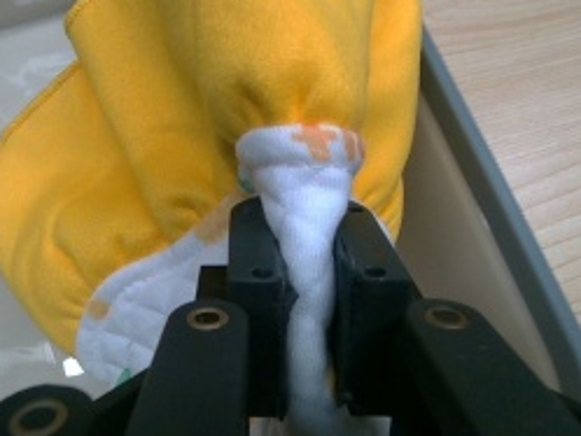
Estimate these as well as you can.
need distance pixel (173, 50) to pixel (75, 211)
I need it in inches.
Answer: Straight line: 2.4 in.
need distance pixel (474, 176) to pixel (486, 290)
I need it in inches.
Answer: Straight line: 1.4 in.
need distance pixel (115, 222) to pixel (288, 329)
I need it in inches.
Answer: Straight line: 2.7 in.
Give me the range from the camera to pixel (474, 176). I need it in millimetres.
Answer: The camera is 153 mm from pixel (474, 176).
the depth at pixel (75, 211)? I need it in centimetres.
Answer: Depth: 14.2 cm.
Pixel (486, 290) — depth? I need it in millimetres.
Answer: It's 160 mm away.
